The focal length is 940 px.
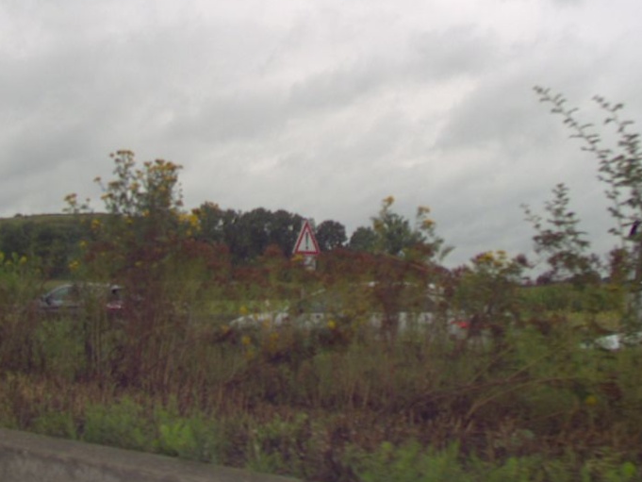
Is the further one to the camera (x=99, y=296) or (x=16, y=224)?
(x=16, y=224)

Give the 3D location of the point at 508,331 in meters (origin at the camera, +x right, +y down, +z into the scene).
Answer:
(0.74, 0.35, 3.87)

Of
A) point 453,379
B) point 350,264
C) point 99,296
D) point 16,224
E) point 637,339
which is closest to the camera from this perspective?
point 637,339

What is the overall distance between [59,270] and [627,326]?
11.2ft

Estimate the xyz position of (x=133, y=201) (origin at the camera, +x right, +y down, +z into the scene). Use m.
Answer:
(-1.02, -0.21, 5.03)

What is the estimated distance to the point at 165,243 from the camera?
4.99m

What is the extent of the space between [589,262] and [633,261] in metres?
0.15

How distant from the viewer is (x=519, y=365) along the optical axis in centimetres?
384

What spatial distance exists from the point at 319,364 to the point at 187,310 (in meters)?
0.73

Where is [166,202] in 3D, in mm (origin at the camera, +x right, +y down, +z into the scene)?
(-824, -197, 4913)

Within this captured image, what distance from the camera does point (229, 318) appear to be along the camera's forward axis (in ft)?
15.1

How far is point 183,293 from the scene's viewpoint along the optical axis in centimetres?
538

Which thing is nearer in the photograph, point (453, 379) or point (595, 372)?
point (595, 372)

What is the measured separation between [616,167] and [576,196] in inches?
7.9

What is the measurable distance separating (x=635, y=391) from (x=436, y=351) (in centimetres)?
93

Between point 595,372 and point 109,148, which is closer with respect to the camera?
point 595,372

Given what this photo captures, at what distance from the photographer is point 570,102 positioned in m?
3.72

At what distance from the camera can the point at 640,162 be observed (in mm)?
3479

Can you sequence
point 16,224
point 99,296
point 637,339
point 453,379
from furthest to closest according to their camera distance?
point 16,224
point 99,296
point 453,379
point 637,339

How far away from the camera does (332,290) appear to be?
4820mm

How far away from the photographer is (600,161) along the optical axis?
12.1 ft

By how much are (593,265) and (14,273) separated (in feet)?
13.7

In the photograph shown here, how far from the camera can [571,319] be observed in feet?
11.7
